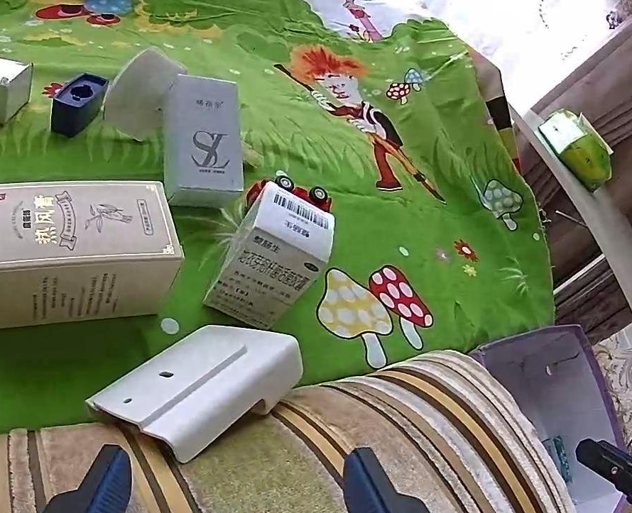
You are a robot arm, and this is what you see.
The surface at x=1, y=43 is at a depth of 30 cm.
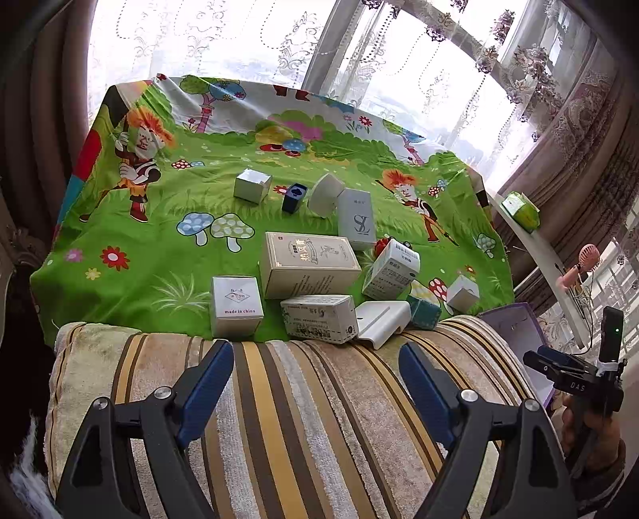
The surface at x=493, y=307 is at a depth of 40 cm.
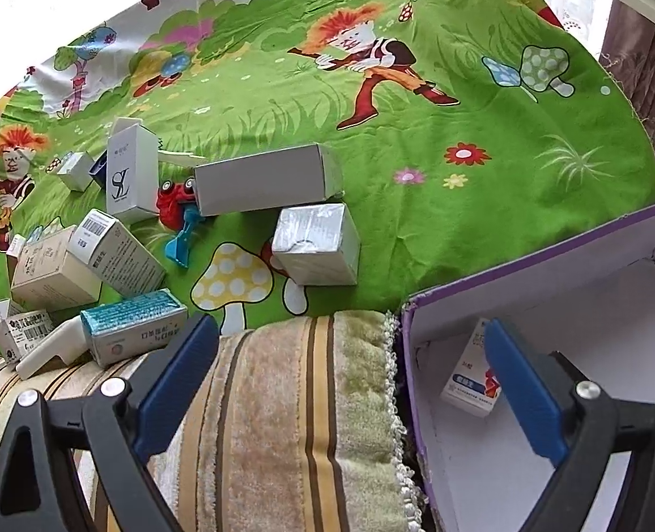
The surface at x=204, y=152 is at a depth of 32 cm.
